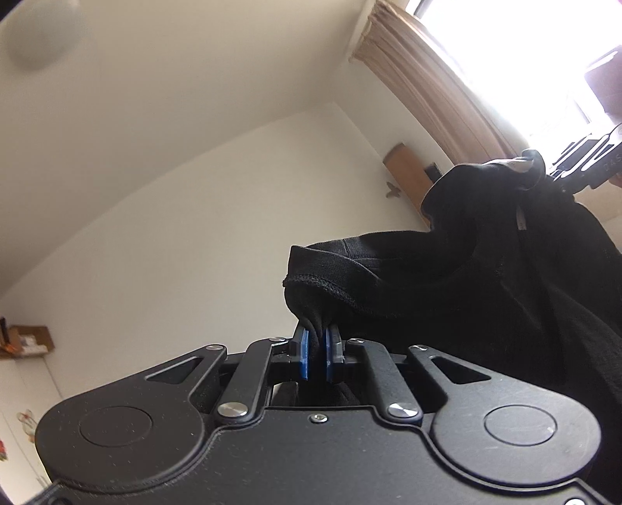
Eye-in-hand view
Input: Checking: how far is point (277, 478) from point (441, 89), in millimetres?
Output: That's roughly 2034 mm.
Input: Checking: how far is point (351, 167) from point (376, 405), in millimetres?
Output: That's roughly 2585 mm.
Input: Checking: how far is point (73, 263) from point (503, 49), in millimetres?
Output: That's roughly 3479 mm.
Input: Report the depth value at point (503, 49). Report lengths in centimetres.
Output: About 115.1 cm from the camera.
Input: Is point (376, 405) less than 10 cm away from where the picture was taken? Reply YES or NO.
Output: YES.
